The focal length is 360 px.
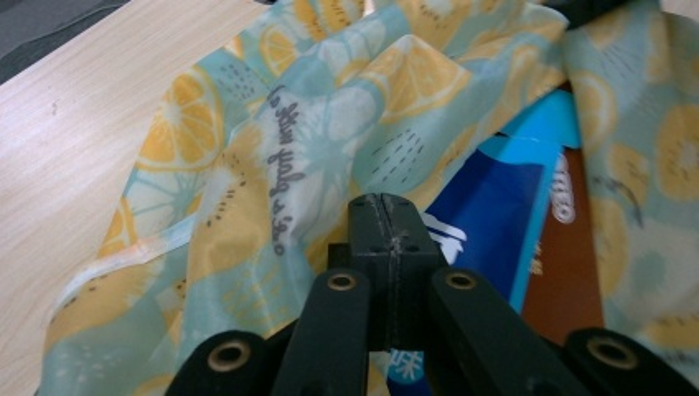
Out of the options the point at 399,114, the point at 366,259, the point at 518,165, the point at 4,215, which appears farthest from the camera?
the point at 4,215

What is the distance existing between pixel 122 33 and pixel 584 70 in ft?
1.07

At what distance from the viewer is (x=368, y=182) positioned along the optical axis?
0.13 meters

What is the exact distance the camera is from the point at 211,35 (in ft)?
0.93

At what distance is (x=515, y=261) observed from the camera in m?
0.15

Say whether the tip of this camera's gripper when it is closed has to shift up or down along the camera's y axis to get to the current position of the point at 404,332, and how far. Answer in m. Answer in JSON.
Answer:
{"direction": "down", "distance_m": 0.023}

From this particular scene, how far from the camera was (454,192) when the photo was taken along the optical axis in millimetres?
167

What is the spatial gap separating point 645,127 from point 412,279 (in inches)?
6.77

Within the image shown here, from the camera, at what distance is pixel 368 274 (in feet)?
0.26

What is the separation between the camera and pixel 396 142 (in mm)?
140

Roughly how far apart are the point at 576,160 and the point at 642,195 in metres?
0.03

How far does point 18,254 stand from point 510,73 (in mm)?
284

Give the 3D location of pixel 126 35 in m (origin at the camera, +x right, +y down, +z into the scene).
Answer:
(-0.177, -0.129, 0.281)

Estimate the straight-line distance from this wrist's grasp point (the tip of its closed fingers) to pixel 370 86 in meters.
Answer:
0.06

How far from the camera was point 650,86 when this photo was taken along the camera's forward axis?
18.1cm

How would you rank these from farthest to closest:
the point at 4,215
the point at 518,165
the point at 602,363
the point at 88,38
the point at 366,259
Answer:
the point at 88,38, the point at 4,215, the point at 518,165, the point at 366,259, the point at 602,363

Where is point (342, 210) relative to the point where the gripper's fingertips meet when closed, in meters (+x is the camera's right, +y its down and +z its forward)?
(-0.012, -0.004, 0.001)

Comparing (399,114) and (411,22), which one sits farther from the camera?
(411,22)

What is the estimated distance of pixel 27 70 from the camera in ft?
0.86

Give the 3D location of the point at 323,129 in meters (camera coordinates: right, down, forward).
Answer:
(-0.009, -0.023, 0.120)

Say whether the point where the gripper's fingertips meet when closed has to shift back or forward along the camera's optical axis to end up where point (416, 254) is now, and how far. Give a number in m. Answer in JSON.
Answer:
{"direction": "back", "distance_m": 0.035}

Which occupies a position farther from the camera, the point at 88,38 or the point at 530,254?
the point at 88,38

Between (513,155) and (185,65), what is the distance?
0.782ft

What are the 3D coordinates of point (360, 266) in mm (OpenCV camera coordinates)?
(2, 15, 79)

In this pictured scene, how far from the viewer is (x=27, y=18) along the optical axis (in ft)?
4.29

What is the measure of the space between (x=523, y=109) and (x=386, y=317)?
0.505 ft

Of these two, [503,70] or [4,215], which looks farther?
[4,215]
